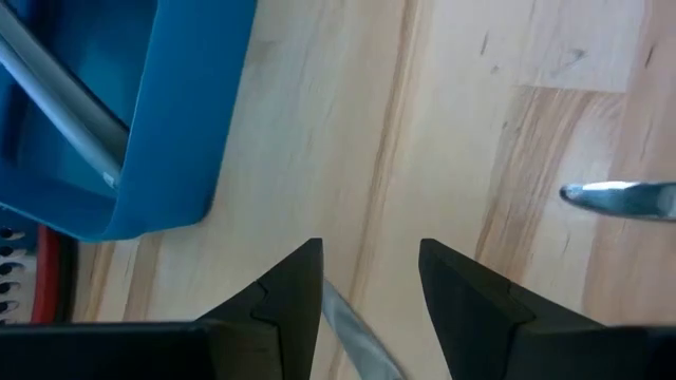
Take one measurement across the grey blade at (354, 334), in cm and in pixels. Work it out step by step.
Real size ≈ 1.6 cm
Endpoints: (342, 343), (367, 326)
Size in the image = √((367 − 342)² + (343 − 326)²) = 30 px
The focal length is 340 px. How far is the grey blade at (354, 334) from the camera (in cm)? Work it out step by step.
Distance from the camera = focal length × real size / size in the image = 340 × 1.6 / 30 = 18.1 cm
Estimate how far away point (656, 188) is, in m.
0.135
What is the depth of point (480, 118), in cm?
16.3
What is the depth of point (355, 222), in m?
0.183
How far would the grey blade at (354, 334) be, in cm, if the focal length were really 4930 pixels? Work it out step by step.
Distance from the camera = focal length × real size / size in the image = 4930 × 1.6 / 30 = 262.9 cm
